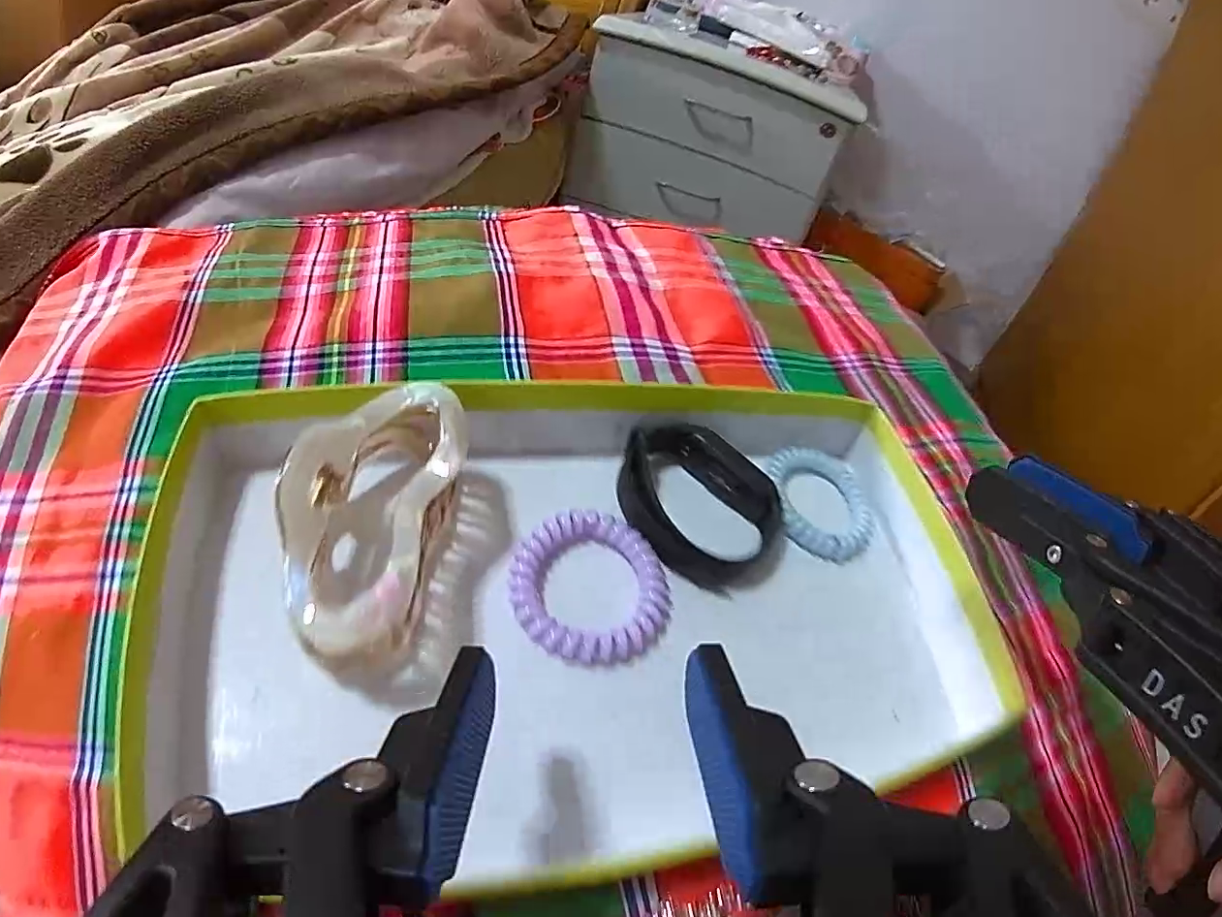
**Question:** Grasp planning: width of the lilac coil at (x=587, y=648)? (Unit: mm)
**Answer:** Roughly 53 millimetres.

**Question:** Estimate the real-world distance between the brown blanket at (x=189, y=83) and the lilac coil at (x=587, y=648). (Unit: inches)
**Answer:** Around 35.8 inches.

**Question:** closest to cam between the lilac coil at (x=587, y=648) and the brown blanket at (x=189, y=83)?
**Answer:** The lilac coil is closest.

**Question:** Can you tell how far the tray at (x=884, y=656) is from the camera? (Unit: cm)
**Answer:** 20.3 centimetres, roughly.

